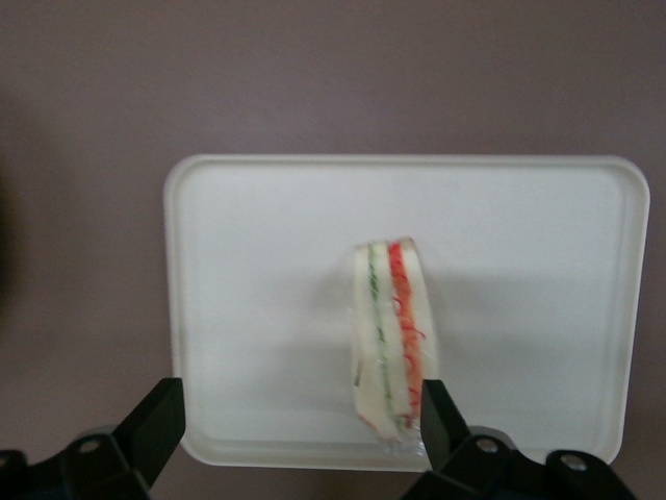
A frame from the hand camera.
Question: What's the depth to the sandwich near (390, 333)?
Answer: 29.1 cm

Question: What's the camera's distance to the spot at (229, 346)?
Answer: 34.5 cm

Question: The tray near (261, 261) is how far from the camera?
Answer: 33.4 cm

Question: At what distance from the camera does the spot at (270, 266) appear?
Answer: 33.4 cm

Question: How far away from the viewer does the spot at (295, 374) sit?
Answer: 34.6 cm

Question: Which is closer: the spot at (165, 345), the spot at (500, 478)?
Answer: the spot at (500, 478)

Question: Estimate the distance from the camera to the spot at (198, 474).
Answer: 36.5 cm

